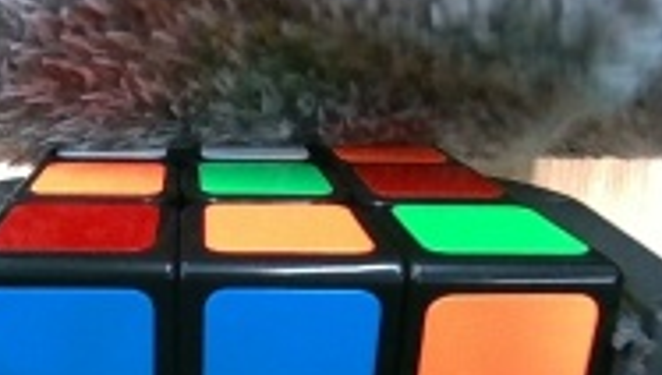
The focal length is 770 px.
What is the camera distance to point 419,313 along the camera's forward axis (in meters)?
0.075

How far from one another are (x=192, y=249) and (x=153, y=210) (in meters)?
0.011

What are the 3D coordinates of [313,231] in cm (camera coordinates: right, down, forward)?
(-0.2, 0.5, 7.9)

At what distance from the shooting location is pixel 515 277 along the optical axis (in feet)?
0.251

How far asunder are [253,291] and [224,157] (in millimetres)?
33

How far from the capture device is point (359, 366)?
0.248ft

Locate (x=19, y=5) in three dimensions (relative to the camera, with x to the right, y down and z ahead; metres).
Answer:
(-0.037, -0.022, 0.089)

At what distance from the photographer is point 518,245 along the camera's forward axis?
0.081 m

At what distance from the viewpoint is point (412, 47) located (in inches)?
3.74

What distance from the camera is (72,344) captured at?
70 millimetres

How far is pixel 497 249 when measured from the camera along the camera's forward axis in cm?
8.0

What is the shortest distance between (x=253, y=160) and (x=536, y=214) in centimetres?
3.5

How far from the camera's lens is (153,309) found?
70 mm

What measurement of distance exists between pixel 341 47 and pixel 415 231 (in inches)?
1.04

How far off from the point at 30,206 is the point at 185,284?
23mm

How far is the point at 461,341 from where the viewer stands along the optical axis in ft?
0.252

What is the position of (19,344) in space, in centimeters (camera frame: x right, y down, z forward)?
(-3.0, 1.5, 6.9)

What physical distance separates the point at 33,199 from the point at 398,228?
0.040 metres
